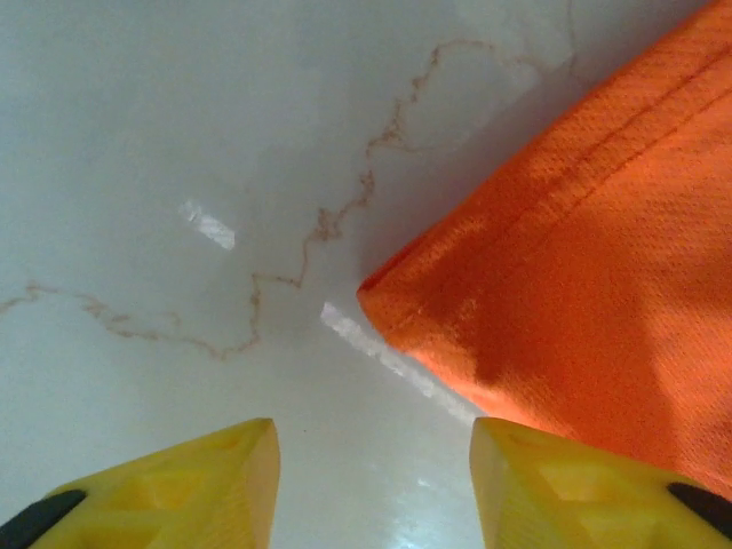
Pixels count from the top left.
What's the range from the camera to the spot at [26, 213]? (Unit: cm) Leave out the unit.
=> 10
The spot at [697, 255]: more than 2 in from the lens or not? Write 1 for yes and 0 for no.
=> 1
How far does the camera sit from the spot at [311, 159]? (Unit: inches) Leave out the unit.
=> 4
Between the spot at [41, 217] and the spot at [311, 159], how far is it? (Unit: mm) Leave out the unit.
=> 60
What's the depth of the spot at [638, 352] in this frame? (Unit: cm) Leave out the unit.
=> 10
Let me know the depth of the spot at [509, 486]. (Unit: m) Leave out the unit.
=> 0.07
